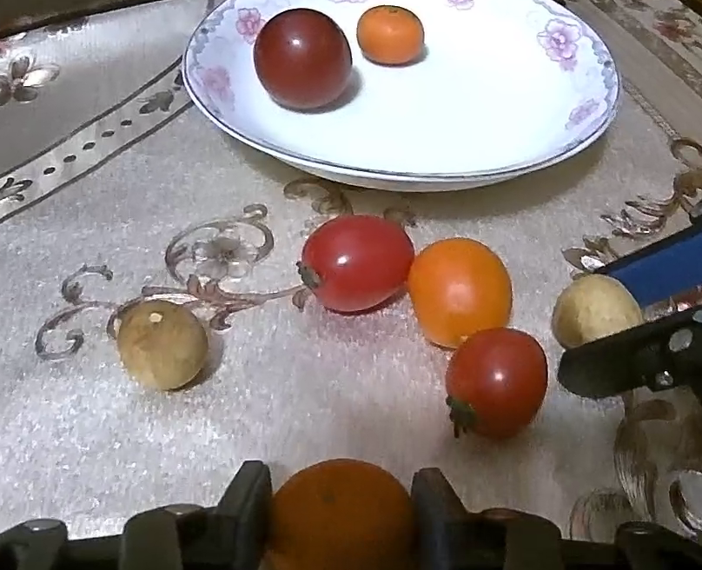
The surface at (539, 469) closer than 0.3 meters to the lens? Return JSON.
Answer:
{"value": true}
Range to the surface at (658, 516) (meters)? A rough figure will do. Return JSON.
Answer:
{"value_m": 0.16}
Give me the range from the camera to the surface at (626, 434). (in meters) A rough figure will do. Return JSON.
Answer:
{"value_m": 0.18}
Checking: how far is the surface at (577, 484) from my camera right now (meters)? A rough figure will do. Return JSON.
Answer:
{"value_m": 0.17}
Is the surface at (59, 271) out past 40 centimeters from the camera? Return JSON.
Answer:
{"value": false}
